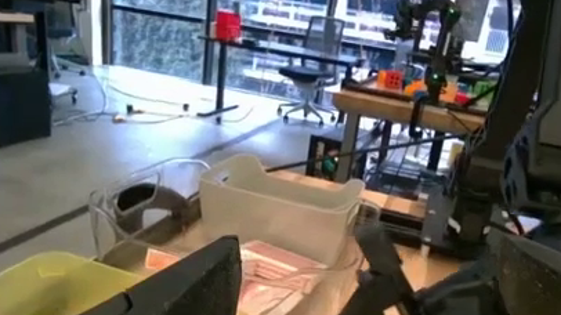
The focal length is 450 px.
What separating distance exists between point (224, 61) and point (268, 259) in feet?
14.391

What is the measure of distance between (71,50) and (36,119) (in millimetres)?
2040

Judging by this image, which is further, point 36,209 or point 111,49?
point 111,49

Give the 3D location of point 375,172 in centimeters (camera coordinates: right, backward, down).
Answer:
(61.5, -284.1, 9.5)

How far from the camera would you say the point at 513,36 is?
1.539 ft

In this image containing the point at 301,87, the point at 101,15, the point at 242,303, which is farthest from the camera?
the point at 101,15

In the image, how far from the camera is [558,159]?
11.17 inches

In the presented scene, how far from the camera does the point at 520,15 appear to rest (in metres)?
0.444

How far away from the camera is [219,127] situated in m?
4.322

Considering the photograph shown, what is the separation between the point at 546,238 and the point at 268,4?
4655mm

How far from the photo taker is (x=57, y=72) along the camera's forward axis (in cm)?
511.5

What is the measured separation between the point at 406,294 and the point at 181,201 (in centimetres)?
37.6

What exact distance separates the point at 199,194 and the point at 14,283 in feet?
0.758

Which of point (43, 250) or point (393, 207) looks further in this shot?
point (43, 250)

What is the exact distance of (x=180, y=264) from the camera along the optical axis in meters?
0.090

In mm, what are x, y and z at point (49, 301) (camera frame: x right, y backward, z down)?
(-195, -399, 124)

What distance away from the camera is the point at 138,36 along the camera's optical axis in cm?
531.2

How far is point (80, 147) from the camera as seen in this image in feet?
11.369

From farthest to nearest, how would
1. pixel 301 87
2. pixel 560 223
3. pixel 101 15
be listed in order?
pixel 101 15 > pixel 301 87 > pixel 560 223

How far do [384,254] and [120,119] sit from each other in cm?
421.9

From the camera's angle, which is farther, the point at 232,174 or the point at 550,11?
the point at 232,174

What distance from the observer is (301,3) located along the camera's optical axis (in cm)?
449.5

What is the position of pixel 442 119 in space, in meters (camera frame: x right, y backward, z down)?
(0.651, -1.737, -0.152)
